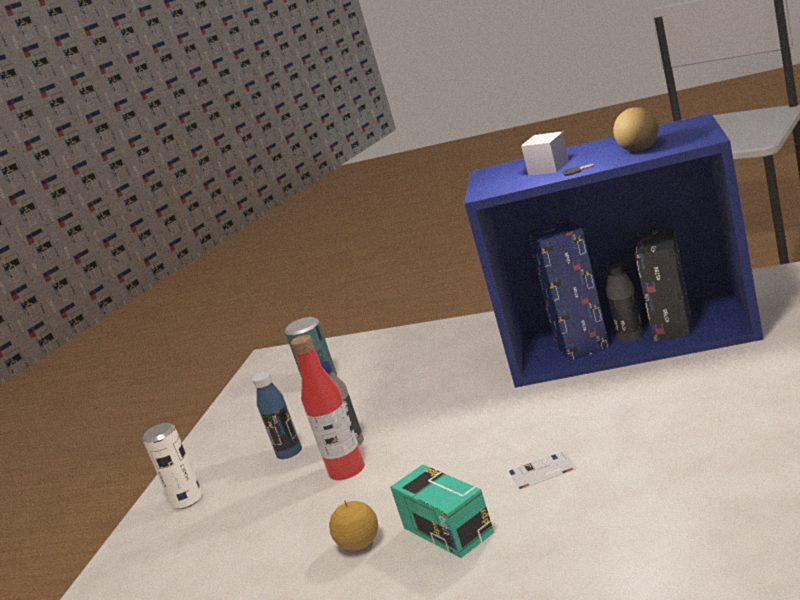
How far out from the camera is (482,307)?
364.2 centimetres

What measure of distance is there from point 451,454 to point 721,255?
590mm

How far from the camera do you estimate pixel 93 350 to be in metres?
4.435

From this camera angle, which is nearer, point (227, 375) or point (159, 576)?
point (159, 576)

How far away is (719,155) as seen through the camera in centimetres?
150.2

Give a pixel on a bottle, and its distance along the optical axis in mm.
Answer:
(327,414), 1507 mm

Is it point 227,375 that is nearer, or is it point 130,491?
point 130,491

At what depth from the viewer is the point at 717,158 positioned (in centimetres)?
153.6

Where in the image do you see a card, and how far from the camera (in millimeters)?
[542,469], 1418 millimeters

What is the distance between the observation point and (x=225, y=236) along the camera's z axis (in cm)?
551.3

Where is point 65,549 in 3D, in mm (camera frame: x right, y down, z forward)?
(-961, 717, 2891)

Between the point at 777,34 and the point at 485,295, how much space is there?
1325mm

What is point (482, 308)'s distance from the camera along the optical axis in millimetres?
3634

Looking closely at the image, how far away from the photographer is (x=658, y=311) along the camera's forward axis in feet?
5.312

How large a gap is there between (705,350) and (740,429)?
0.802 ft

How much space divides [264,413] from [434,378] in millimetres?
320

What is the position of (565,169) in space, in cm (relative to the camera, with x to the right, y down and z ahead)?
(25.7, -20.2, 156.1)

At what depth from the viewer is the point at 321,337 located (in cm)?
185.8

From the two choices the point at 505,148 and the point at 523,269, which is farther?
the point at 505,148
